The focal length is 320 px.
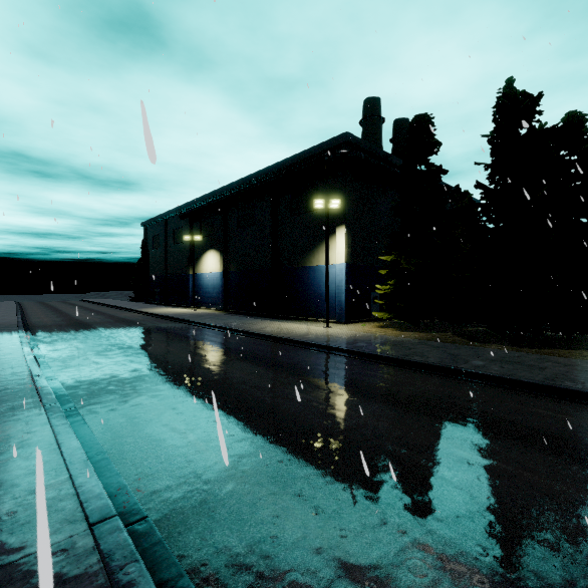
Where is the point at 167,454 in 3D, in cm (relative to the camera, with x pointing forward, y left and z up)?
(654, 256, -324)

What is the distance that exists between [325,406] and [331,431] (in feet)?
5.09

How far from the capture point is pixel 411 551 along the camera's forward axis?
161 inches

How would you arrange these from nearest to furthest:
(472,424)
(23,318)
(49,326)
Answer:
(472,424), (49,326), (23,318)

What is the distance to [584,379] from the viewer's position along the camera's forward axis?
1051 centimetres

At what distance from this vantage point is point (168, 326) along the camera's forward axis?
27.1 metres

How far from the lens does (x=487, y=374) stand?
11184 millimetres

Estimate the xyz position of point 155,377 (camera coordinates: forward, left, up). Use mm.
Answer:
(12008, 5150, -3121)

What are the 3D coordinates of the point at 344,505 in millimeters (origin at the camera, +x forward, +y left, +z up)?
(4969, -787, -3268)

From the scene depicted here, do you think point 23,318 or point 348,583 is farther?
point 23,318

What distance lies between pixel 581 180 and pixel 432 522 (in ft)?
71.2

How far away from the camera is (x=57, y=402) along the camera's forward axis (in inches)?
341

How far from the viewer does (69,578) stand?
3482 millimetres

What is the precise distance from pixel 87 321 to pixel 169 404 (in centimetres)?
2725

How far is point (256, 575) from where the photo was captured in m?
3.78

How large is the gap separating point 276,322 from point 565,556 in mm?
24049

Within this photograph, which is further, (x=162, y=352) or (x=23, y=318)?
(x=23, y=318)

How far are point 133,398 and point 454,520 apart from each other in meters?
8.80

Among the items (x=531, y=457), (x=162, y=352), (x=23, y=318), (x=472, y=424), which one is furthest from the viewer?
(x=23, y=318)

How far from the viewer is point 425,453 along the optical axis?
6487mm

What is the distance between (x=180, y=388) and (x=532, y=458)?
31.3 feet

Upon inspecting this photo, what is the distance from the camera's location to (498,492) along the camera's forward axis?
5.24m

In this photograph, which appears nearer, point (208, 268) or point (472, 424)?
point (472, 424)
